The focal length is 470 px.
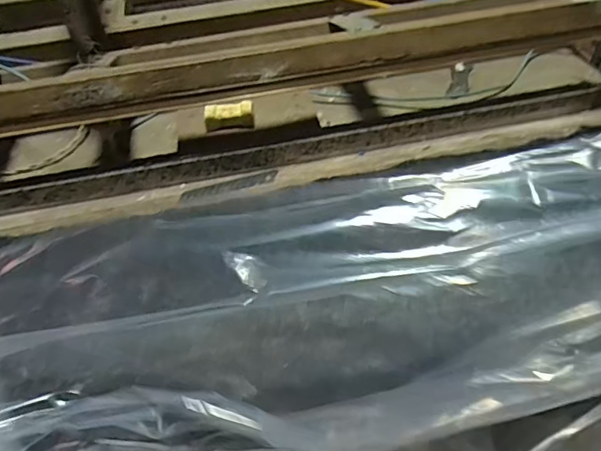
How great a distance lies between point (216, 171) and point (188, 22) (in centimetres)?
22.0

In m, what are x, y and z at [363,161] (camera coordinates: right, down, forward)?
(0.063, -0.064, 0.475)

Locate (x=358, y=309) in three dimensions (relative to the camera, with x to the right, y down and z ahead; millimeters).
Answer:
(45, 65, 371)

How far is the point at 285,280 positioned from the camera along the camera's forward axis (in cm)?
26.4

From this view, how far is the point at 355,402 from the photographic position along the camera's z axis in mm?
336

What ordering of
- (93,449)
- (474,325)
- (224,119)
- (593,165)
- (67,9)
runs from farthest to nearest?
(224,119)
(67,9)
(474,325)
(93,449)
(593,165)

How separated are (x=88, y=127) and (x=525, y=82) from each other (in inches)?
19.17

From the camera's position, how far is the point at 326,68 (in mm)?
415

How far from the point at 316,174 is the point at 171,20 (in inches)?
10.83

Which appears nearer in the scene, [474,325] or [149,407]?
[149,407]

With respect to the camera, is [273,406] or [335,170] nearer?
[273,406]

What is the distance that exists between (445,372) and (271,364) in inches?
4.86

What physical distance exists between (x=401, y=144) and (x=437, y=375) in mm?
238

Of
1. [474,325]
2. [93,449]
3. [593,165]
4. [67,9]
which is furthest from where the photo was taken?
[67,9]

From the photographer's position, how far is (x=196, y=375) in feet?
1.120

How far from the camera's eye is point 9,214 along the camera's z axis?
1.470 feet

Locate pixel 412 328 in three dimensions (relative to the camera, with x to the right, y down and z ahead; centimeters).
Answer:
(8.5, 7.7, 35.9)

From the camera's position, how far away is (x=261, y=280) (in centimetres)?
27.2

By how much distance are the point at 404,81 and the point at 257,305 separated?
15.10 inches

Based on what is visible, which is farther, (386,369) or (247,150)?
(247,150)

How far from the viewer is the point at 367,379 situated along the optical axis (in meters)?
0.340

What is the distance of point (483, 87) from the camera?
53.8cm

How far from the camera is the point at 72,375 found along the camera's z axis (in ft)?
1.142
